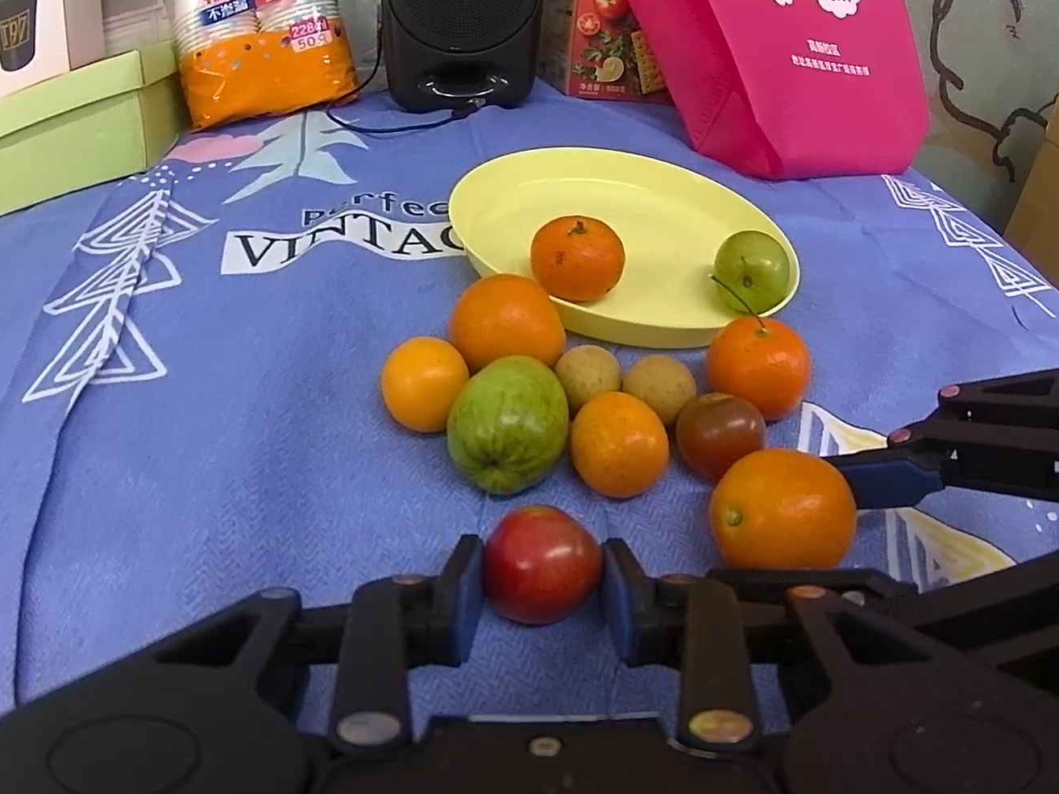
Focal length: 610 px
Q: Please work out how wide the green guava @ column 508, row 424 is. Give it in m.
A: roughly 0.044 meters
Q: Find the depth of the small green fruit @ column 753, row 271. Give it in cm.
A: roughly 27.8 centimeters
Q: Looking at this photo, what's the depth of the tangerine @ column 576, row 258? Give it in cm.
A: roughly 26.2 centimeters
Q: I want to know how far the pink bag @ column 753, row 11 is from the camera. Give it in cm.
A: roughly 39.4 centimeters
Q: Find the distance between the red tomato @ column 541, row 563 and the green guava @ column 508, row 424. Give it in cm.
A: roughly 5.6 centimeters
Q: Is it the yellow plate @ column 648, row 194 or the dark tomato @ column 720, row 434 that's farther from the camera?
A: the yellow plate
